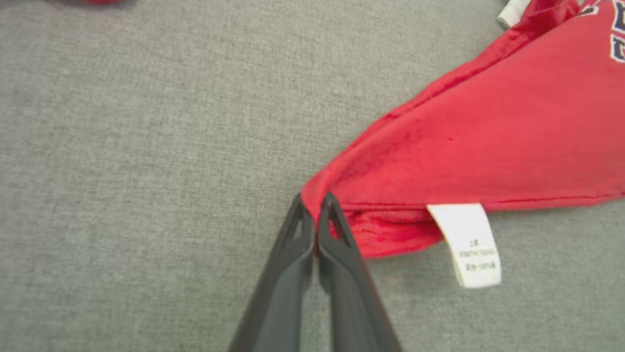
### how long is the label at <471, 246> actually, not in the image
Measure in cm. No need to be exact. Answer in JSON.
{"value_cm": 3}

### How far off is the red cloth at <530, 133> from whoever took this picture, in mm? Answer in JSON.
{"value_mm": 152}

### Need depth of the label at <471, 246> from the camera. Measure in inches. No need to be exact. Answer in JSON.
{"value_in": 4}

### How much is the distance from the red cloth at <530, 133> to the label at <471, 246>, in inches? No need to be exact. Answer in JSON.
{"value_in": 3}

